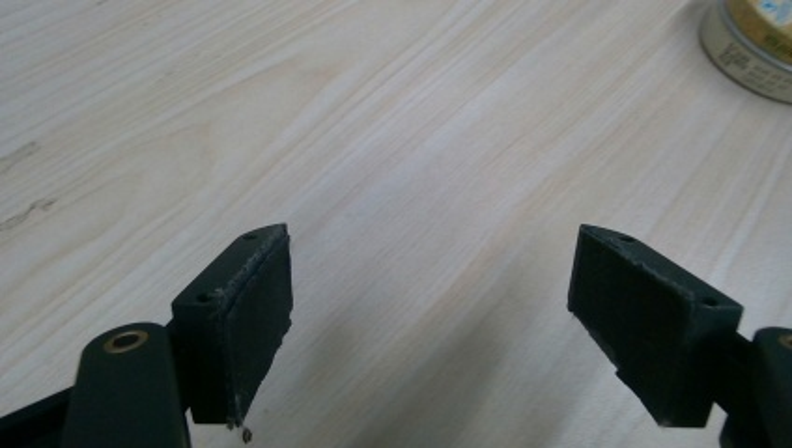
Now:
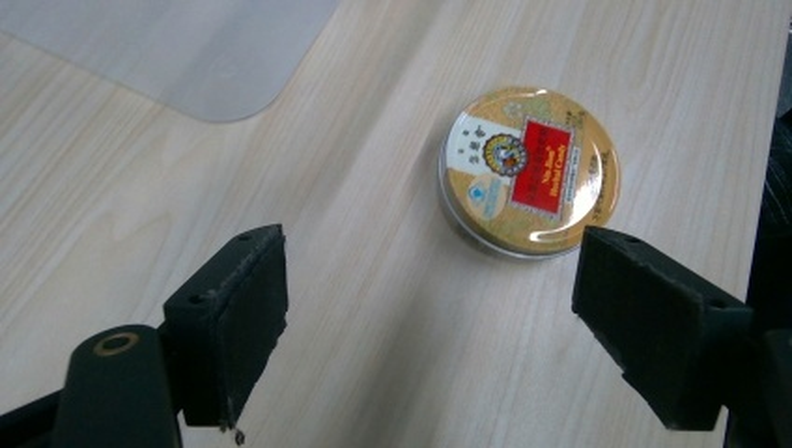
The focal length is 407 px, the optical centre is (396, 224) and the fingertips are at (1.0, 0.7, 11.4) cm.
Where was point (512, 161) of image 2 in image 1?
out of view
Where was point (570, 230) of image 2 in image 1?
out of view
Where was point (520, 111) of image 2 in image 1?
out of view
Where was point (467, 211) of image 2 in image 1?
[758, 15]
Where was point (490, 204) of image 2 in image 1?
[781, 15]
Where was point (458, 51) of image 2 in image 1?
out of view
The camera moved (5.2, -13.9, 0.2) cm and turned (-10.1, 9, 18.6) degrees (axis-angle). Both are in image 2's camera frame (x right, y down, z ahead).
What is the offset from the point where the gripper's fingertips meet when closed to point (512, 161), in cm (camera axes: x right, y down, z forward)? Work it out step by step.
In image 1: out of view, so can't triangulate
Depth ≈ 15.6 cm
Right of the camera = (x − centre x) × depth ÷ focal length = (512 − 396) × 15.6 ÷ 407 = 4.4 cm
Down from the camera = (y − centre y) × depth ÷ focal length = (161 − 224) × 15.6 ÷ 407 = -2.4 cm
From the fingertips = (right, down, depth) − fingertips = (4.4, -2.4, 15.6) − (1.0, 0.7, 11.4) = (3.4, -3.1, 4.2) cm
Is that point where the fingertips would close? no
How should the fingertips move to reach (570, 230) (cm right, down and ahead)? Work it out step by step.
In image 1: out of view, so can't triangulate
Depth ≈ 15.0 cm
Right of the camera = (x − centre x) × depth ÷ focal length = (570 − 396) × 15.0 ÷ 407 = 6.4 cm
Down from the camera = (y − centre y) × depth ÷ focal length = (230 − 224) × 15.0 ÷ 407 = 0.2 cm
From the fingertips = (right, down, depth) − fingertips = (6.4, 0.2, 15.0) − (1.0, 0.7, 11.4) = (5.4, -0.5, 3.6) cm
Is that point where the fingertips would close? no
